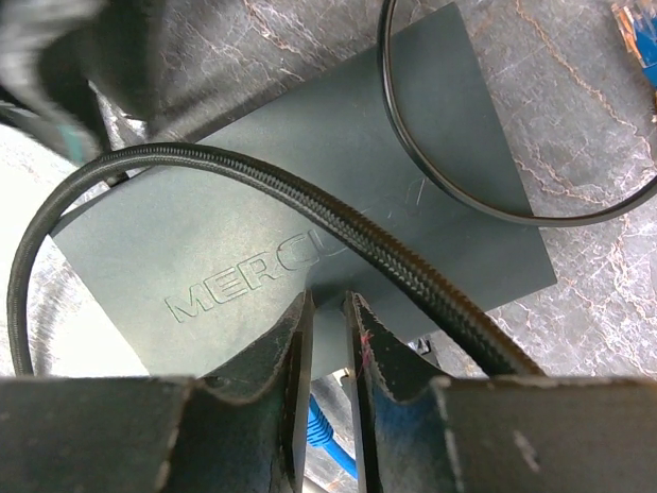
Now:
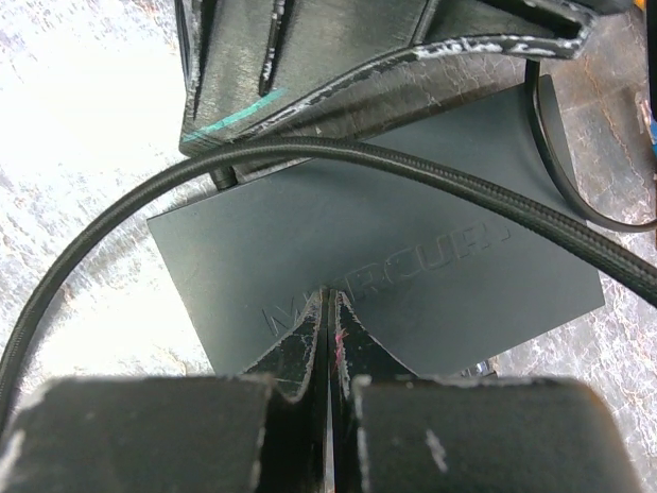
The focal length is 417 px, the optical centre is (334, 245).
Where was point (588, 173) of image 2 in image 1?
[548, 141]
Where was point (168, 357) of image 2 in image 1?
hidden
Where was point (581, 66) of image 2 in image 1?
[509, 8]
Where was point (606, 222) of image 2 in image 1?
[552, 218]
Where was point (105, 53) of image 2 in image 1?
[16, 171]
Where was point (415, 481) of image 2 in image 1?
on the gripper
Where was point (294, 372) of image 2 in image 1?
on the gripper
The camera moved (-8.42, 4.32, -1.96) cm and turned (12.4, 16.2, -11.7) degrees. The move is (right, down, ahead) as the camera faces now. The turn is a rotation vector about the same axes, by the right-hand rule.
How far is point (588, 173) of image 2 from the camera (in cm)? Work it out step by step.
In image 1: (548, 141)
Lens distortion: small
With the camera's turn undone = (548, 141) rotated by (-12.4, -16.2, 11.7) degrees = (418, 267)
Disparity in x = 418 - 588 = -170 px
Pixels from centre = 418 - 334 = 84 px
Depth = (focal length · move right - pixels from centre · move ahead) / disparity = (417 · (-8.42) - 84 · (-1.96)) / (-170) = (-3511.14 - (-164.64)) / (-170) = -3346.5 / (-170) = 19.7 cm
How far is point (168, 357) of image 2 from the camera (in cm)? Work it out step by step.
In image 1: hidden, so can't triangulate
Estimated depth ≈ 17.1 cm
